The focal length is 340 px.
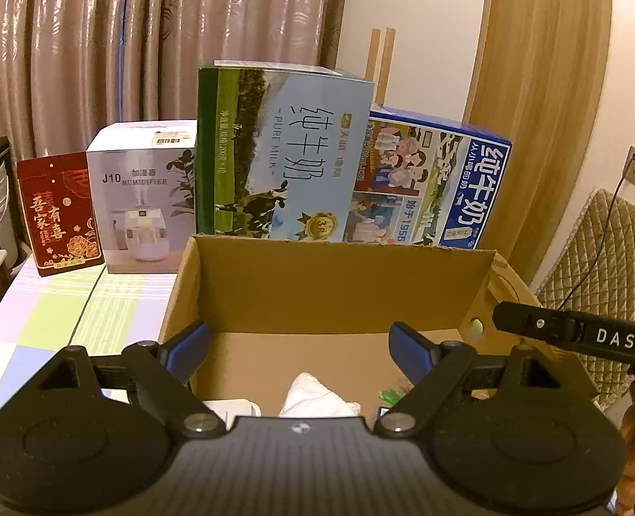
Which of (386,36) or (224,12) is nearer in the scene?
(386,36)

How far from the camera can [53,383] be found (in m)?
0.067

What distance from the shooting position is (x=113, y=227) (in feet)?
1.200

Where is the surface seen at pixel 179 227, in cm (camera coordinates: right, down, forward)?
(-17.3, -3.8, 39.3)

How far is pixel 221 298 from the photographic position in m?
0.332

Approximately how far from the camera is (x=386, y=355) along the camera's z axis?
1.228ft

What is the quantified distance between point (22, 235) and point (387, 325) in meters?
1.616

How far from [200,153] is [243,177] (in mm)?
60

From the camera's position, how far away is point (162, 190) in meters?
0.359

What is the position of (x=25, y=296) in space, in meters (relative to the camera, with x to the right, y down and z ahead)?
(-0.392, 0.058, 0.324)

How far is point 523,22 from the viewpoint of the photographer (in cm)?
44.2

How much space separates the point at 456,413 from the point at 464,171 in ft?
1.657

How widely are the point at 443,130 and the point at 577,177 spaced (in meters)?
0.637

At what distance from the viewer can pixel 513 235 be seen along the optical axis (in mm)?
770

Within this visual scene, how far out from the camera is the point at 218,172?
367mm

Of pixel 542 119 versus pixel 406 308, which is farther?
pixel 542 119

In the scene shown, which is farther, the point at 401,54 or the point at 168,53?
the point at 168,53
